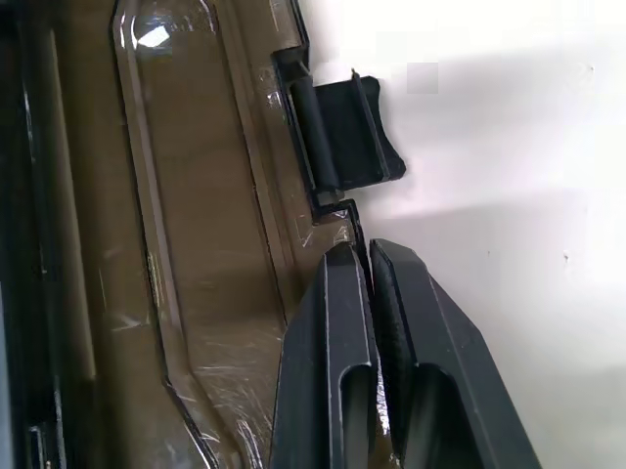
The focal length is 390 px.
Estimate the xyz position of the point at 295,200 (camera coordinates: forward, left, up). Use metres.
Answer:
(0.105, 0.003, 0.009)

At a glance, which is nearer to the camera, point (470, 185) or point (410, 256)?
point (410, 256)

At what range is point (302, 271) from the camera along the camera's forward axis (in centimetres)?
10.1

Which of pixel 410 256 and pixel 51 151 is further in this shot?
pixel 51 151

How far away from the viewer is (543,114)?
0.389ft

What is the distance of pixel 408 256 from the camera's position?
8.0 centimetres

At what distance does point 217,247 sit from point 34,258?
0.05m

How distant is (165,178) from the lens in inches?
4.28

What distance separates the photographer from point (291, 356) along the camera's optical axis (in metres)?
0.06

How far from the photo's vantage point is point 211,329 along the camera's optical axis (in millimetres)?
100

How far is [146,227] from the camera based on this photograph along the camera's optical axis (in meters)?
0.11

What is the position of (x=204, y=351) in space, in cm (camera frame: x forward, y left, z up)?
(9.8, 2.6, -3.0)

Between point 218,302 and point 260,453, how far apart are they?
0.04m

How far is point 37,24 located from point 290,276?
0.365ft

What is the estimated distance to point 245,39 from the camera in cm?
11.4

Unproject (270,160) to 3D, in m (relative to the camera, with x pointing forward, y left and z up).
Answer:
(0.107, 0.011, 0.020)

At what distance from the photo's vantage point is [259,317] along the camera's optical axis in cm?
10.0

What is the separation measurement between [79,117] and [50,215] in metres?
0.03

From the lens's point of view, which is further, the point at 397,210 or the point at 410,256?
the point at 397,210

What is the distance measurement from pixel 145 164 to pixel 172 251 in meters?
0.03

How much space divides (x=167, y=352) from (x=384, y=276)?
2.35 inches
